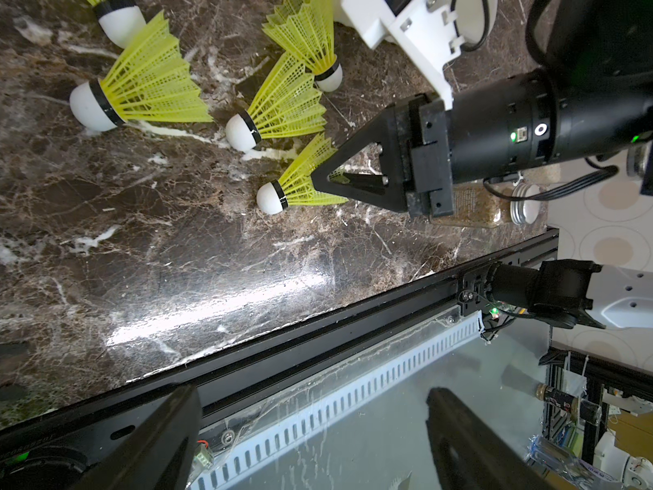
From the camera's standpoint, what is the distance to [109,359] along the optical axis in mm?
199

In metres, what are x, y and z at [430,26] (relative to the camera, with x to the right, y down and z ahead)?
(0.063, -0.125, 0.171)

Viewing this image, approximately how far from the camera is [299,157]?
240 millimetres

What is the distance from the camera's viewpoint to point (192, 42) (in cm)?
20.9

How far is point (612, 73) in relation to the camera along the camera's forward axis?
13.3 centimetres

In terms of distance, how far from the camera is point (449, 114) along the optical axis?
0.179m

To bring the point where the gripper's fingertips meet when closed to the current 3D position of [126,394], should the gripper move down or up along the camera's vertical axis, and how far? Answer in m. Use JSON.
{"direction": "down", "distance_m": 0.059}

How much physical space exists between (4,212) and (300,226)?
21.2 cm

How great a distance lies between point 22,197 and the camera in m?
0.163

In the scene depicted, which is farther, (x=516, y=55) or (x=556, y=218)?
(x=556, y=218)

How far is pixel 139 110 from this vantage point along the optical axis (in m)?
0.173

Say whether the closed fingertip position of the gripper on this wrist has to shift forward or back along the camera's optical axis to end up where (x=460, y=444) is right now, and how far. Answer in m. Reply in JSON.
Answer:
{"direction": "back", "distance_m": 0.019}

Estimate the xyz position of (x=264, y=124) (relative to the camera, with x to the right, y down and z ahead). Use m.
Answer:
(-0.051, -0.091, 0.220)

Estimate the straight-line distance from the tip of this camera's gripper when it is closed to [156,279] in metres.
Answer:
0.177

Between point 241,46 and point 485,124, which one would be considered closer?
point 485,124

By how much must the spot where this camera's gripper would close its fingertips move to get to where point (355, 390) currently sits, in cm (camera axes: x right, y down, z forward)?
(4.0, 12.0, 25.0)

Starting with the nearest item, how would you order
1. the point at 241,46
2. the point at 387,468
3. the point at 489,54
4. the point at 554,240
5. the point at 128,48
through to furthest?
the point at 128,48 → the point at 241,46 → the point at 387,468 → the point at 489,54 → the point at 554,240

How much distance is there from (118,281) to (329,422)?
0.267m

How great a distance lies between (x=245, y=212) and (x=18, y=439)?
0.699 feet

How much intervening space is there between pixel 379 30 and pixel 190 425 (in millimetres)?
211

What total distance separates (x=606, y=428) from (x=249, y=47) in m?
1.593

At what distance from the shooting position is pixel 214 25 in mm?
217

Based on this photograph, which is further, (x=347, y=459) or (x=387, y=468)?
(x=387, y=468)

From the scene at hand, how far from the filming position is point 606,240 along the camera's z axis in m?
0.626

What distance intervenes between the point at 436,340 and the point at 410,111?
355 mm

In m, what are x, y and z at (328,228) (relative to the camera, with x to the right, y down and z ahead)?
(0.001, -0.017, 0.302)

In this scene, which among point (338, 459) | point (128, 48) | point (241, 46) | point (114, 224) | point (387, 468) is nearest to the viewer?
point (128, 48)
